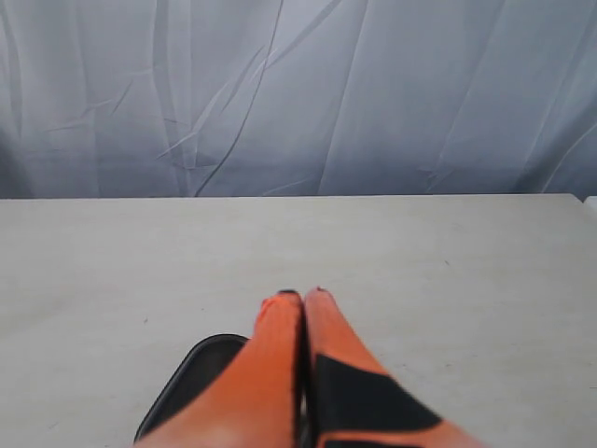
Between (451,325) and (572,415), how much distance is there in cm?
16.8

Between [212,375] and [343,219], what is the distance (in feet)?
1.321

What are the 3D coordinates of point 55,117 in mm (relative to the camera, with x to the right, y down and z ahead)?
(-360, -128, 691)

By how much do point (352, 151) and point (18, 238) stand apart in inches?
22.17

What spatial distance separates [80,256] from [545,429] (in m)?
0.600

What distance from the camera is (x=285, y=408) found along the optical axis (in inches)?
2.68

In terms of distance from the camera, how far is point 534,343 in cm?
64.4

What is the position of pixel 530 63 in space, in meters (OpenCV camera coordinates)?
(0.441, -0.263, 0.876)

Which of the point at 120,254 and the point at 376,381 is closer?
the point at 376,381

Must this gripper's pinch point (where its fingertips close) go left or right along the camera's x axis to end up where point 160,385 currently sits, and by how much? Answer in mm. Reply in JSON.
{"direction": "left", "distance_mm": 142}

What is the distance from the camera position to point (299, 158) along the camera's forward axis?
0.859 m

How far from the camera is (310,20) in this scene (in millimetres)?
705

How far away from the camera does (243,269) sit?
0.636 meters

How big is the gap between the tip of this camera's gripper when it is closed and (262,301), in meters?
0.488

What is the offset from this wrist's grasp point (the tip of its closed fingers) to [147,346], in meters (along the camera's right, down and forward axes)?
(-0.166, 0.127, 0.392)

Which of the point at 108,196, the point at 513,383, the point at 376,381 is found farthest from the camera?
the point at 108,196

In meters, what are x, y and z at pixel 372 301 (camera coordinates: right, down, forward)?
(0.106, 0.137, 0.639)

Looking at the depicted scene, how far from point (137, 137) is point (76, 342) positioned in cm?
35.7

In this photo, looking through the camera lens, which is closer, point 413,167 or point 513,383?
point 513,383

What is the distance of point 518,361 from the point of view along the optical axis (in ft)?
2.004

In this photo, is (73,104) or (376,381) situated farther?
(73,104)

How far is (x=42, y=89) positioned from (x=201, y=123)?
232mm

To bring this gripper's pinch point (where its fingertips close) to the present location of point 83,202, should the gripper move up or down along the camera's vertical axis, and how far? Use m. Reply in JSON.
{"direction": "up", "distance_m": 0.034}

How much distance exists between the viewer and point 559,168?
42.90 inches

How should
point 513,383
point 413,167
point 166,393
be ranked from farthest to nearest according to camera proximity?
point 413,167
point 513,383
point 166,393

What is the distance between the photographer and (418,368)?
1.865ft

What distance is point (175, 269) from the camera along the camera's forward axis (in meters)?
0.609
